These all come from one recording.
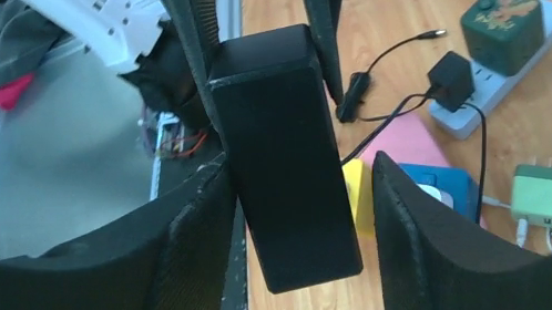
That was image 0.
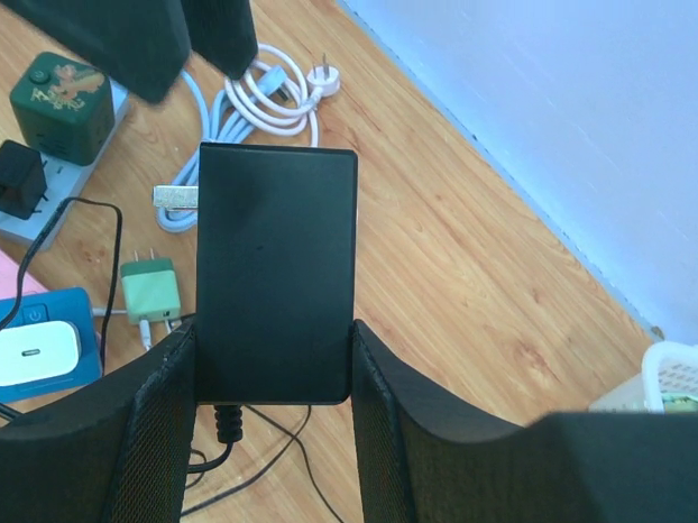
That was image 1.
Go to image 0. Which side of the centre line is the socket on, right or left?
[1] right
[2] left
[1]
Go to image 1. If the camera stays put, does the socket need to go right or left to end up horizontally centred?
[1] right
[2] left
[1]
